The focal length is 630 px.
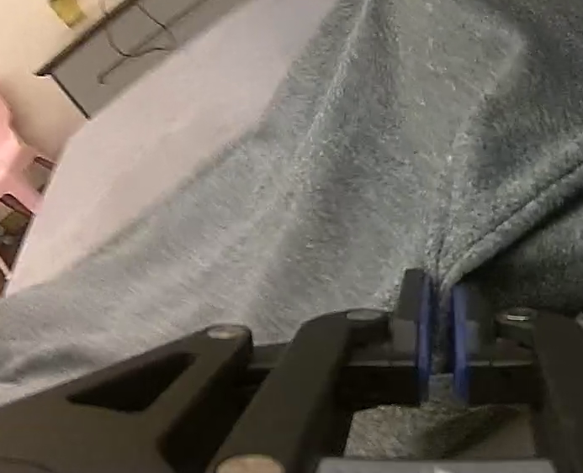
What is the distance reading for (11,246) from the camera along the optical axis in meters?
2.14

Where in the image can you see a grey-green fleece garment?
[518, 94]

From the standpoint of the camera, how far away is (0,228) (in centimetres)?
218.6

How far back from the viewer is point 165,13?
150.6 centimetres

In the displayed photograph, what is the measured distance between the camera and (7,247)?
215.4cm

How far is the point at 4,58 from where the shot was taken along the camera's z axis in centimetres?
187.2
